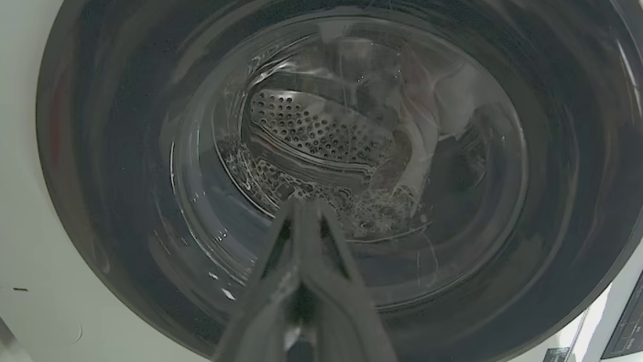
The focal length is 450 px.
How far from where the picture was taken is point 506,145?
1.183 feet

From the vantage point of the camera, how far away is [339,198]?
1.482 ft

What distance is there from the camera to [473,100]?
357 mm

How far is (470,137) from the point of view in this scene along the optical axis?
0.376 meters
